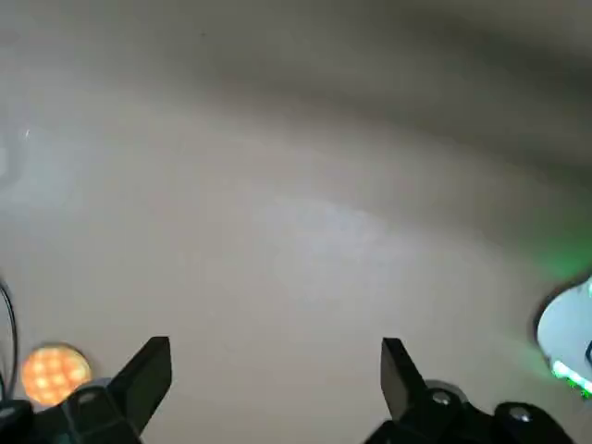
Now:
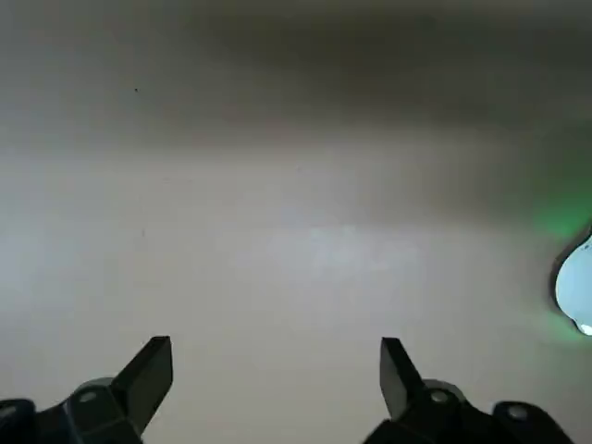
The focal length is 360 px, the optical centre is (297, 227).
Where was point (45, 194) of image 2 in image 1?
[93, 112]
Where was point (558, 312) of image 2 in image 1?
[536, 347]
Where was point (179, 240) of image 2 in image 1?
[202, 186]
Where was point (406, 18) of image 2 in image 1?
[463, 31]
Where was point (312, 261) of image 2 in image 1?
[318, 236]
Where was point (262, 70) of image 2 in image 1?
[317, 47]
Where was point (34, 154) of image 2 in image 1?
[92, 74]
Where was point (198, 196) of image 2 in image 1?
[229, 149]
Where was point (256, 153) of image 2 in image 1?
[292, 122]
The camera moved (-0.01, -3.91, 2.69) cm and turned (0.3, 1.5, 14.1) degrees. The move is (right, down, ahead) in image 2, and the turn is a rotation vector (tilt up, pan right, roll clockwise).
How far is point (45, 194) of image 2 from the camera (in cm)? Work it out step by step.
Same point in image 1: (93, 112)
Lens distortion: small
Without the rotation = (93, 112) rotated by (-0.3, -1.5, -14.1) degrees = (59, 167)
Shift in y = 167 - 194 = -27 px
Pixels from centre = 167 - 227 = -60 px
Depth = (focal length · move down - pixels from centre · move ahead) / shift = (360 · (-3.91) - (-60) · 2.69) / (-27) = (-1407.6 - (-161.4)) / (-27) = -1246.2 / (-27) = 46.2 cm
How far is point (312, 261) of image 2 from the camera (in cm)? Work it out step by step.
Same point in image 1: (318, 236)
Lens distortion: small
Without the rotation = (318, 236) rotated by (-0.3, -1.5, -14.1) degrees = (310, 234)
Shift in y = 234 - 261 = -27 px
Pixels from centre = 234 - 227 = 7 px
Depth = (focal length · move down - pixels from centre · move ahead) / shift = (360 · (-3.91) - 7 · 2.69) / (-27) = (-1407.6 - 18.83) / (-27) = -1426.43 / (-27) = 52.8 cm
